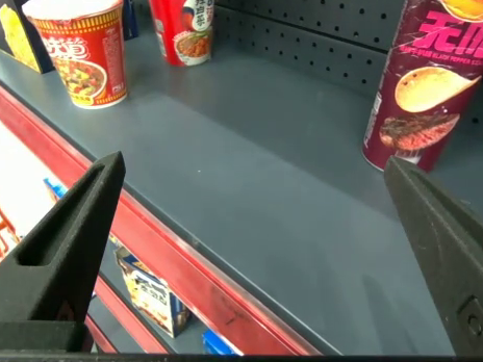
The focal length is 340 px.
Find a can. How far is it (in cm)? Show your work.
Pixel: (182, 4)
Endpoints: (155, 27), (211, 27)
Apparent size = 211 − 155 = 56 px
Actual size ≈ 7.2 cm
Distance from the camera = focal length × actual size / apparent size = 340 × 7.2 / 56 = 43.7 cm
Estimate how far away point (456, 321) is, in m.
0.085
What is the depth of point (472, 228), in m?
0.088
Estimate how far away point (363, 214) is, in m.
0.274
